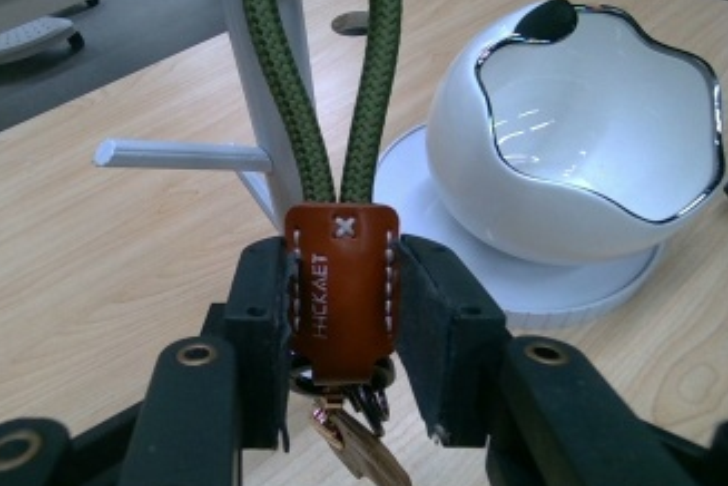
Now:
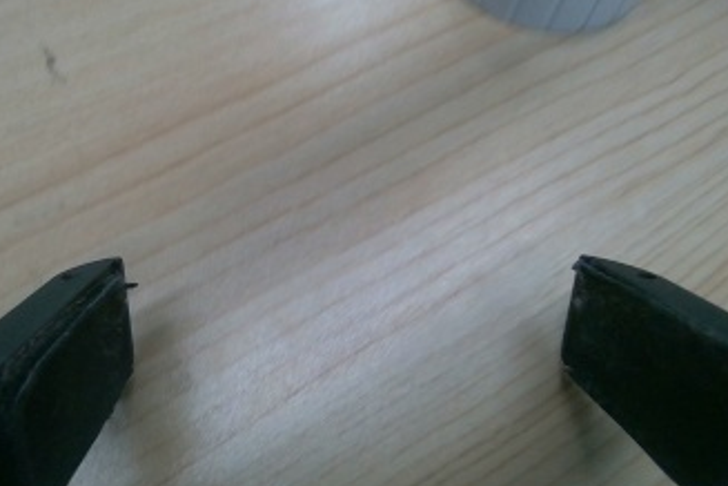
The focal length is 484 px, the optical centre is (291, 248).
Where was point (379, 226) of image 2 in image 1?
out of view
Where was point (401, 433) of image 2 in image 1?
out of view
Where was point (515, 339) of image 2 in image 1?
out of view
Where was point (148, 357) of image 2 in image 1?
out of view
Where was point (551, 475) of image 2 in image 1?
out of view
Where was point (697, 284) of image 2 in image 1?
out of view
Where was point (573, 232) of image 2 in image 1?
out of view
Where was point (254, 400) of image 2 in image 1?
out of view
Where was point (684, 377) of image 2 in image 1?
on the gripper
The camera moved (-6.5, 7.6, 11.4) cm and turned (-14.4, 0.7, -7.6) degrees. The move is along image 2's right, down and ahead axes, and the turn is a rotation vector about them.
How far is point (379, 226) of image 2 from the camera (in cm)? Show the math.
Same point in image 1: out of view, so can't triangulate
Depth by eye ≈ 11.3 cm
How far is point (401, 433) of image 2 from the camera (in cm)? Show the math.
Same point in image 1: out of view, so can't triangulate
Depth by eye ≈ 9.4 cm
